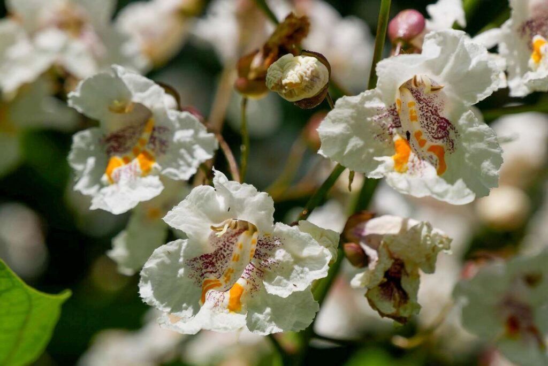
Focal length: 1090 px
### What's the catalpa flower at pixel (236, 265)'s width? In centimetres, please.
4.3 cm or so.

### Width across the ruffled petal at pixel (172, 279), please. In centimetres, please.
About 1.7 cm.

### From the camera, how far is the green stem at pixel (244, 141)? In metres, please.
Around 0.279 m.

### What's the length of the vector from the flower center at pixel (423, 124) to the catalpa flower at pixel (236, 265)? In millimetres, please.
Best guess: 55 mm.

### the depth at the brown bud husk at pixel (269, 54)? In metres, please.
The depth is 0.267 m.

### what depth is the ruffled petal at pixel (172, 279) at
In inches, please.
Maybe 9.8 in.

